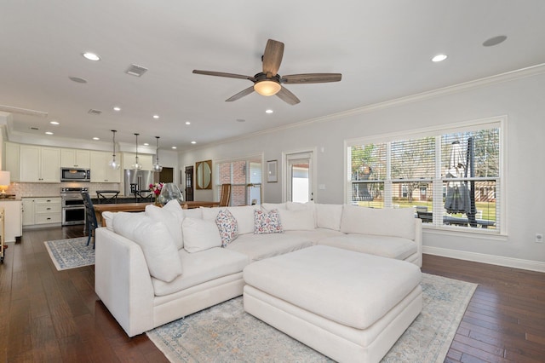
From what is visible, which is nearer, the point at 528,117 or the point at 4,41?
the point at 4,41

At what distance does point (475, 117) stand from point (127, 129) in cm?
748

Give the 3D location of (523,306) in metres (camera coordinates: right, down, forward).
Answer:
(2.41, 1.20, 2.44)

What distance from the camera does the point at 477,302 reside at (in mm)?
2512

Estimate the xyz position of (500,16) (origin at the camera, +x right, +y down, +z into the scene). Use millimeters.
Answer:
(2077, -1502, 2314)

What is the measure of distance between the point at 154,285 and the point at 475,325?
8.71 ft

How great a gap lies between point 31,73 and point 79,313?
321 cm

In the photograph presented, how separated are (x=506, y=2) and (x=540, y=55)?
154cm

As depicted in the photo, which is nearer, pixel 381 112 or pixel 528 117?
pixel 528 117

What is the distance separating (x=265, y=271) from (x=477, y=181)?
375 centimetres

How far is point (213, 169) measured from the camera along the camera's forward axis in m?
8.91

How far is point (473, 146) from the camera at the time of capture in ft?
12.9

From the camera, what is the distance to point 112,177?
8.74 m

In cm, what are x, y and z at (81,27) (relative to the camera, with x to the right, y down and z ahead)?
(-185, -148, 245)

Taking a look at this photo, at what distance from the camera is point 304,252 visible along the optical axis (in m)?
2.56

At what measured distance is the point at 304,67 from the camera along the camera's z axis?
3277 millimetres

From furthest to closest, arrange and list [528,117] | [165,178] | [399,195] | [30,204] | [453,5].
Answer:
[165,178], [30,204], [399,195], [528,117], [453,5]

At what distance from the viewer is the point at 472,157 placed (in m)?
3.95

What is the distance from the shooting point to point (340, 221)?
409 centimetres

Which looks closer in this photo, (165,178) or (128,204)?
(128,204)

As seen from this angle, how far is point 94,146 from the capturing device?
8.48 metres

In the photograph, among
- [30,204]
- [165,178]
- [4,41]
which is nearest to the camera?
[4,41]

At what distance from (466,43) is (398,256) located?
2.46 m
